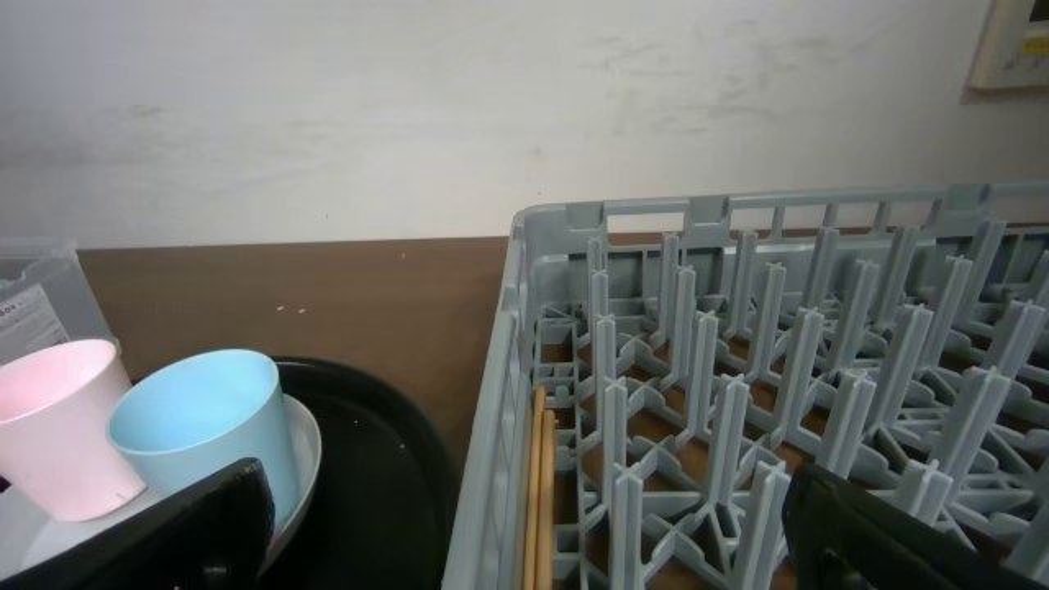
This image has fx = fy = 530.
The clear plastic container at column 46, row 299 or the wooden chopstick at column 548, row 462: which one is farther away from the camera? The clear plastic container
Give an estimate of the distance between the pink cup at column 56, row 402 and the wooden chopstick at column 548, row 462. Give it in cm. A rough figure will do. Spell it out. Twenty-five centimetres
